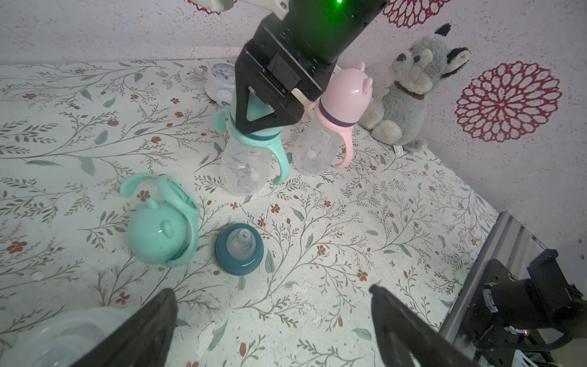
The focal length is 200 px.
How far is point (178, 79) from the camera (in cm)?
43.9
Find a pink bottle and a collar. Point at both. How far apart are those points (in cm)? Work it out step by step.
Pink bottle: pixel (341, 106), depth ≈ 28.3 cm
Collar: pixel (416, 96), depth ≈ 47.8 cm
Gap across the image ≈ 25.2 cm
Depth gap = 47.8 − 28.3 = 19.5 cm
Total distance = √(gap across the image² + depth gap²) = √(25.2² + 19.5²) = 31.9 cm
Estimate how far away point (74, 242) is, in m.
0.237
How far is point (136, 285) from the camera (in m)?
0.233
